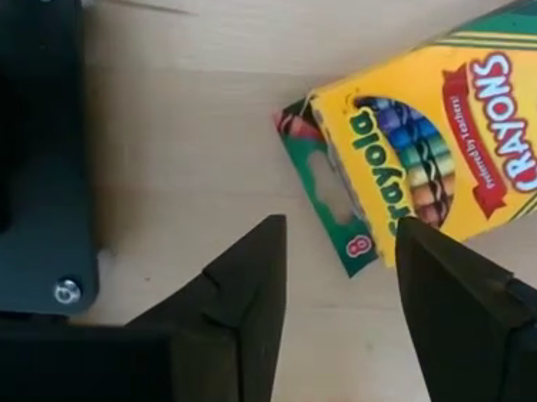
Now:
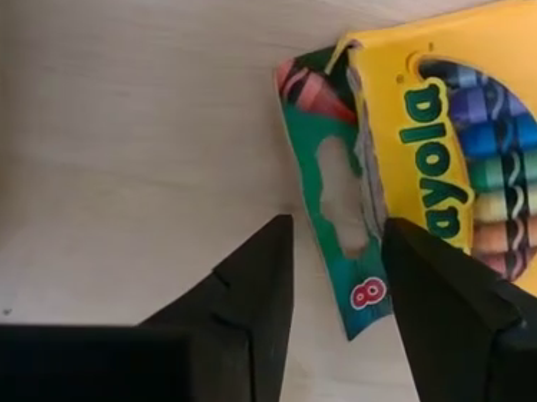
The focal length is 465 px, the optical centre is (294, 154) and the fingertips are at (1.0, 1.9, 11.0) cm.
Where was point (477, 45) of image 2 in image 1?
[384, 84]
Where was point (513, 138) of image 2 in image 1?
[418, 132]
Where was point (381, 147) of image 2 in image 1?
[343, 154]
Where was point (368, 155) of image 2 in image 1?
[337, 160]
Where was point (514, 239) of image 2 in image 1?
[437, 193]
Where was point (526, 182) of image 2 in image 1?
[433, 157]
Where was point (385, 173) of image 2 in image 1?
[350, 170]
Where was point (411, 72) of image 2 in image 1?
[350, 106]
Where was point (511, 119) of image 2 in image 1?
[415, 122]
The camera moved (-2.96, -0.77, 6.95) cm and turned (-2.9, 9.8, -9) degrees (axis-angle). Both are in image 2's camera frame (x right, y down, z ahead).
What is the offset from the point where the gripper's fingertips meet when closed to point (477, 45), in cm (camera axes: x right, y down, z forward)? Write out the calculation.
Match in image 1: (384, 84)
Lens distortion: small
Without the rotation = (384, 84) rotated by (2.9, -9.8, 9) degrees = (316, 70)
Disparity in x = 316 - 477 = -161 px
Pixels from centre = 316 - 294 = 22 px
Depth = (focal length × move right - pixels from centre × move ahead) / disparity = (465 × (-2.96) - 22 × 6.95) / (-161) = (-1376.4 - 152.9) / (-161) = -1529.3 / (-161) = 9.5 cm
Right of the camera = (x - centre x) × depth / focal length = (477 - 294) × 9.5 / 465 = 3.7 cm
Down from the camera = (y - centre y) × depth / focal length = (45 - 154) × 9.5 / 465 = -2.2 cm
From the fingertips = (right, down, depth) - fingertips = (3.7, -2.2, 9.5) - (1.0, 1.9, 11.0) = (2.7, -4.1, -1.5) cm
Is that point where the fingertips would close? no
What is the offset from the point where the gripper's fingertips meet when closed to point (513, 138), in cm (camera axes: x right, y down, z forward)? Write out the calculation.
Match in image 1: (418, 132)
Lens distortion: small
Without the rotation = (418, 132) rotated by (2.9, -9.8, 9) degrees = (340, 122)
Disparity in x = 340 - 513 = -173 px
Pixels from centre = 340 - 294 = 46 px
Depth = (focal length × move right - pixels from centre × move ahead) / disparity = (465 × (-2.96) - 46 × 6.95) / (-173) = (-1376.4 - 319.7) / (-173) = -1696.1 / (-173) = 9.8 cm
Right of the camera = (x - centre x) × depth / focal length = (513 - 294) × 9.8 / 465 = 4.6 cm
Down from the camera = (y - centre y) × depth / focal length = (138 - 154) × 9.8 / 465 = -0.3 cm
From the fingertips = (right, down, depth) - fingertips = (4.6, -0.3, 9.8) - (1.0, 1.9, 11.0) = (3.6, -2.2, -1.2) cm
Is that point where the fingertips would close? no
